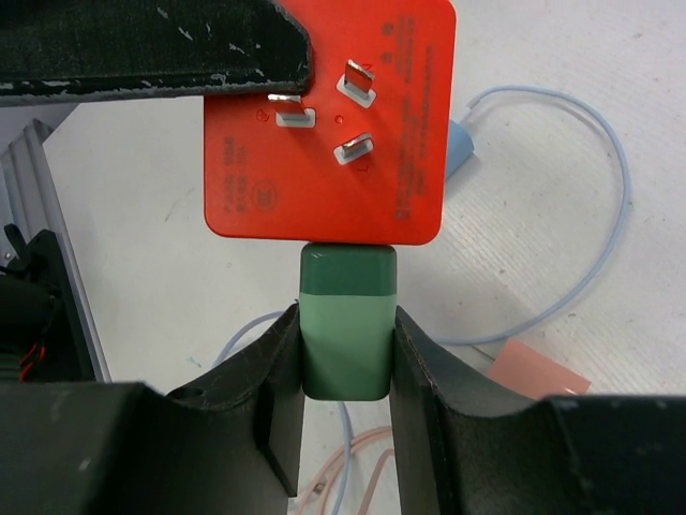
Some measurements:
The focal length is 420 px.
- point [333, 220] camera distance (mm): 103
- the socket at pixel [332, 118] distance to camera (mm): 97
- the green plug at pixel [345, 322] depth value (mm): 115
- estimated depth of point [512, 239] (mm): 253
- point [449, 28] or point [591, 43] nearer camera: point [449, 28]
